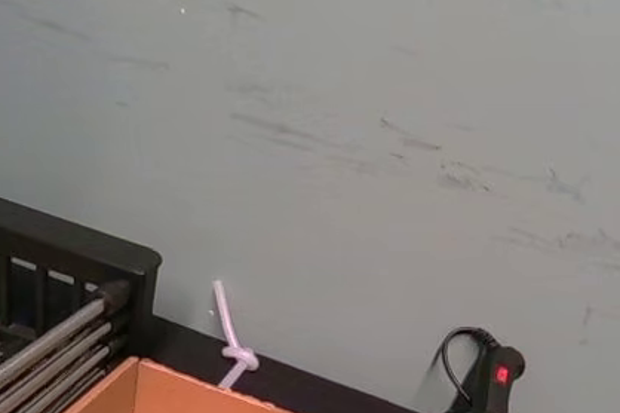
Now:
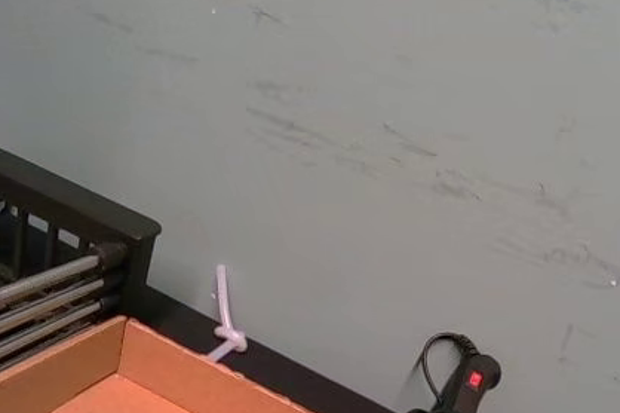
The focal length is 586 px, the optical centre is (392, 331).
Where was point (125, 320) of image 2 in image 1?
[137, 361]
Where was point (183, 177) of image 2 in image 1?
[165, 193]
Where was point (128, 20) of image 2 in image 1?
[83, 25]
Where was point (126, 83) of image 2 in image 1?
[89, 96]
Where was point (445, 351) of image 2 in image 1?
[463, 344]
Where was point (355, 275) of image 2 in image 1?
[363, 279]
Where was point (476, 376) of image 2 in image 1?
[503, 371]
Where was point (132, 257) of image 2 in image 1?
[137, 293]
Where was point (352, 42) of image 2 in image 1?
[340, 34]
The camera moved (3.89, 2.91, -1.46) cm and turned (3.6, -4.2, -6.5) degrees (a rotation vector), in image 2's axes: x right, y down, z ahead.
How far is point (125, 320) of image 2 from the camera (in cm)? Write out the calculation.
Match in image 1: (137, 361)
Lens distortion: small
Corrected for the turn = (137, 361) rotated by (-3.6, 4.2, 6.5) degrees = (182, 371)
Parallax in x = 182 - 125 = 57 px
Pixels from centre = 182 - 392 = -210 px
Depth = (focal length * move right - pixels from centre * move ahead) / parallax = (586 * 3.89 - (-210) * (-1.46)) / 57 = (2279.54 - 306.6) / 57 = 1972.94 / 57 = 34.6 cm
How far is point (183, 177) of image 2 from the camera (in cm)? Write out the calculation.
Match in image 1: (165, 193)
Lens distortion: small
Corrected for the turn = (165, 193) rotated by (-3.6, 4.2, 6.5) degrees = (230, 213)
Parallax in x = 230 - 183 = 47 px
Pixels from centre = 230 - 392 = -162 px
Depth = (focal length * move right - pixels from centre * move ahead) / parallax = (586 * 3.89 - (-162) * (-1.46)) / 47 = (2279.54 - 236.52) / 47 = 2043.02 / 47 = 43.5 cm
